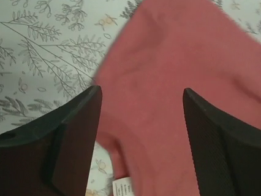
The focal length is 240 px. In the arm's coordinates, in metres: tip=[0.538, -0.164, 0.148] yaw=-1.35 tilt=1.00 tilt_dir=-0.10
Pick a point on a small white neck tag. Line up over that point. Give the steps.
Small white neck tag: at (124, 190)
Where the gripper would land: (90, 84)
Gap right in the picture: about 0.042 m
Gap up in the picture: about -0.123 m
Picture right, in the arm's axes = (cos(yaw), sin(yaw)) = (cos(-1.35), sin(-1.35)) = (0.219, -0.976)
Picture up, in the arm's axes = (-sin(yaw), cos(yaw)) = (0.976, 0.219)
Move = gap right * picture right + gap up * picture up = 0.042 * (0.219, -0.976) + (-0.123) * (0.976, 0.219) = (-0.111, -0.068) m
Goal = tip + move = (0.538, -0.164) + (-0.111, -0.068) = (0.427, -0.232) m
Distance to move = sqrt((-0.111)^2 + (-0.068)^2) = 0.130 m
Lined up to begin with (within 0.02 m)? 0.130 >= 0.02, so no
